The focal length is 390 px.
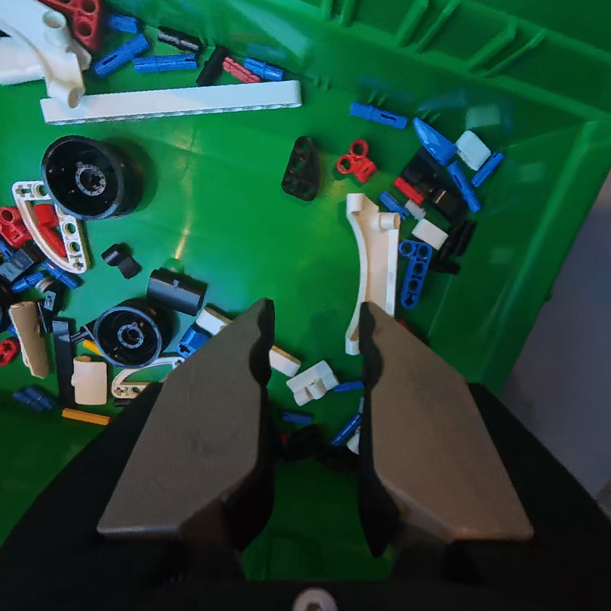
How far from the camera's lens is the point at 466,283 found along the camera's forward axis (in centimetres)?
18.0

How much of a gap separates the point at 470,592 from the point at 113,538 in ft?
0.177

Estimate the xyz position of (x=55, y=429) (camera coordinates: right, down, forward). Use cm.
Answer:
(-12.5, 6.4, 19.6)

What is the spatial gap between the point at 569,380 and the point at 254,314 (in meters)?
0.190

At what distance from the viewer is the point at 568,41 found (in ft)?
0.334

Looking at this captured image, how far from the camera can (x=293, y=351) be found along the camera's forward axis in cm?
20.1

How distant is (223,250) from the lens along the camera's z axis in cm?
18.9

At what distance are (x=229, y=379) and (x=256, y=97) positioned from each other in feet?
0.405

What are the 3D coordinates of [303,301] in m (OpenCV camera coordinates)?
(0.000, 0.000, 0.195)

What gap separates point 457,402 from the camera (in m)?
0.085

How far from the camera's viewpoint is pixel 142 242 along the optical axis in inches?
7.38

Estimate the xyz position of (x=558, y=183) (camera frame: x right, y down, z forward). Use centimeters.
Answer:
(8.8, -4.1, 13.8)

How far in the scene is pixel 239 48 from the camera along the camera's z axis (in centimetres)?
16.3

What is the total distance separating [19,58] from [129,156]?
0.047 metres

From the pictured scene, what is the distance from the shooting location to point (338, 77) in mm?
161

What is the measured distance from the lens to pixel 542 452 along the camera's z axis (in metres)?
0.072
